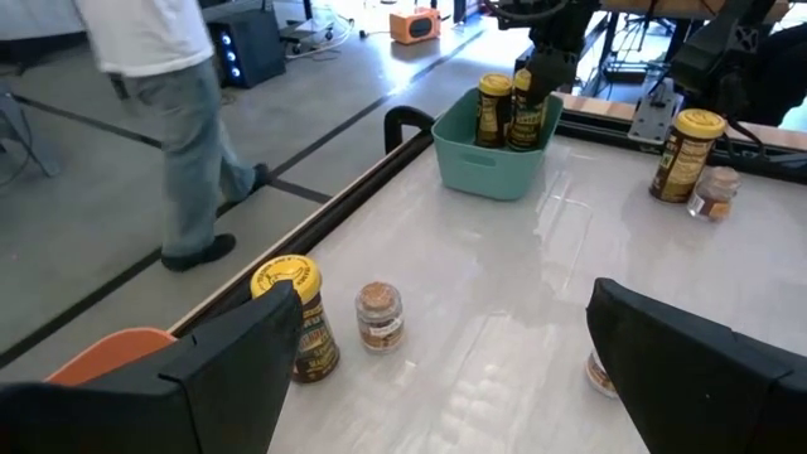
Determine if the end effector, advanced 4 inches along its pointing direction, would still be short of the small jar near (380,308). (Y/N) Y
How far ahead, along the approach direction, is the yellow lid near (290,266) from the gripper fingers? 18.2 centimeters
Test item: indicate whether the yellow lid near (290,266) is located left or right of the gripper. left
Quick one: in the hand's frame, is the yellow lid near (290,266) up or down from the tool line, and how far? 7.5 centimeters down
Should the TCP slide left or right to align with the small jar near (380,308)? left
